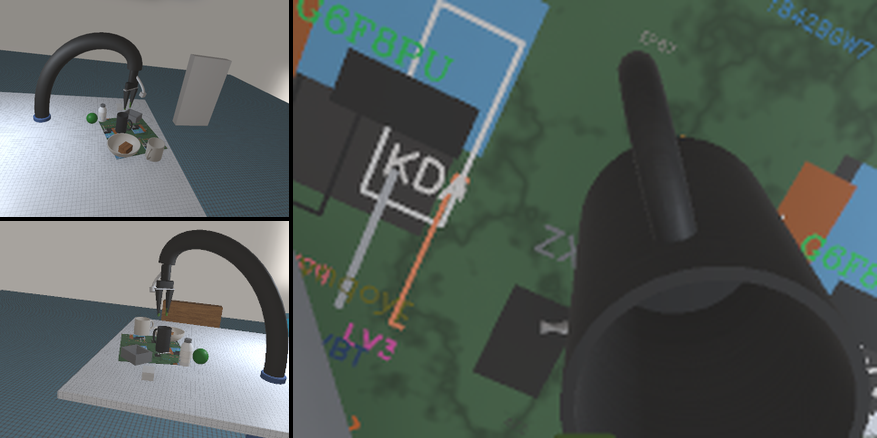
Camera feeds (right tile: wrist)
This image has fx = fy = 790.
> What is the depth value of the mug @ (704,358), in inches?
Somewhere near 9.6 in.
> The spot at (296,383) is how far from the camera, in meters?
0.265 m.
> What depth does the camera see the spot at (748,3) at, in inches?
The camera is 9.7 in from the spot at (748,3).
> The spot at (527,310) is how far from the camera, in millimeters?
Estimated at 282 mm.
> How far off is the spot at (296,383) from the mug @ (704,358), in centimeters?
It's about 13.3 cm.
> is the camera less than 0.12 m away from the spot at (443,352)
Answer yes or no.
no
